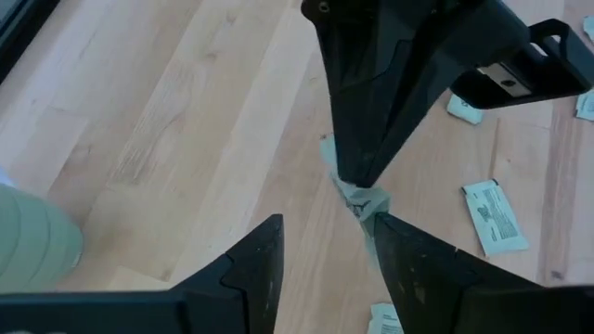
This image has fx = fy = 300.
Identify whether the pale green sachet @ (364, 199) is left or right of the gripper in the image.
right

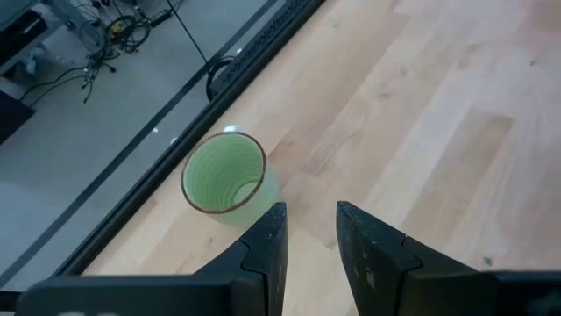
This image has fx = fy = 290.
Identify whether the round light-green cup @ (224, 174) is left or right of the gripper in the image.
left

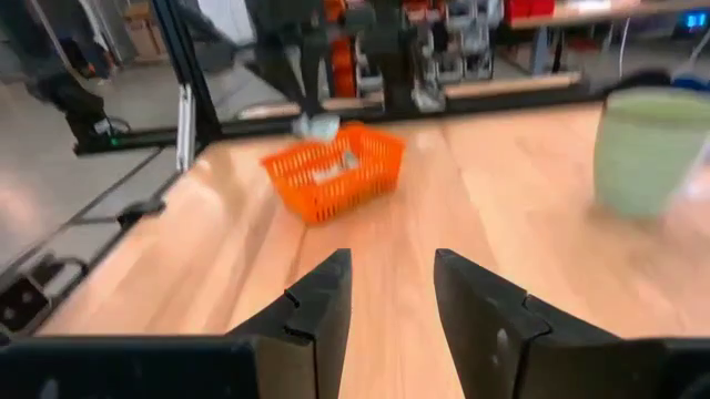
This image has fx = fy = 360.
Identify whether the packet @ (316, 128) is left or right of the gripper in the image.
left

